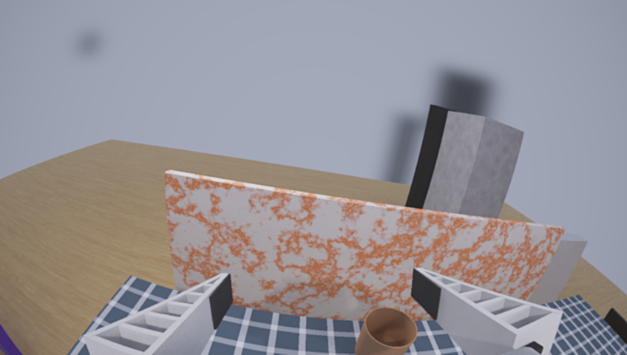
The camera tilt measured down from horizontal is 17 degrees.
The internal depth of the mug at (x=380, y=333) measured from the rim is 5.9 centimeters.
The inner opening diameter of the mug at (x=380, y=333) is 7.7 centimeters.
